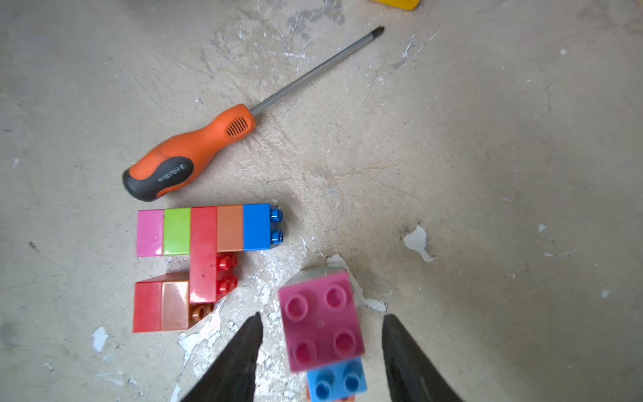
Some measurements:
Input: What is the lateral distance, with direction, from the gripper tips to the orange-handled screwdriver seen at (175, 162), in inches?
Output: Left by 4.4 inches.
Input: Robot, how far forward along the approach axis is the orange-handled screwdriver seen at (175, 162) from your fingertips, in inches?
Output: ~3.9 inches.
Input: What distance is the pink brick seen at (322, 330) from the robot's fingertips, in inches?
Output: ~0.2 inches.
